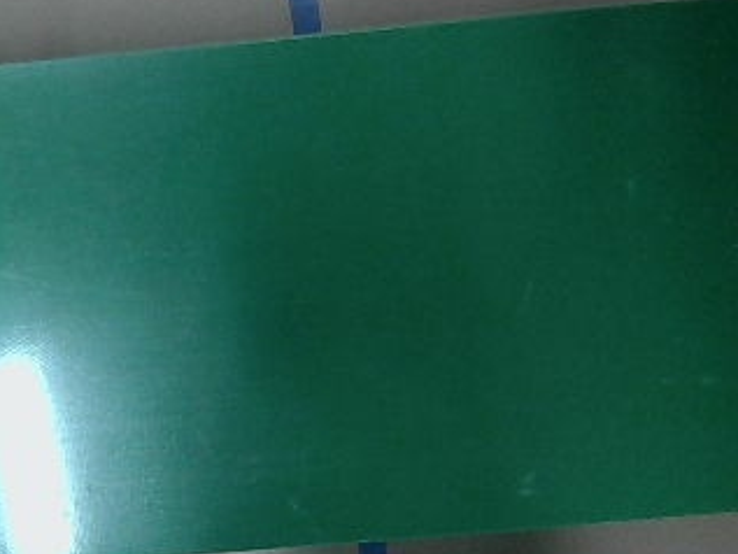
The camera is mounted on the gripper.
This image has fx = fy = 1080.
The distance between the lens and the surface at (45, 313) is 12.6 inches.
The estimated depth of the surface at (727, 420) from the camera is 13.5 inches.
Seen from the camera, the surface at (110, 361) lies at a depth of 12.7 inches.
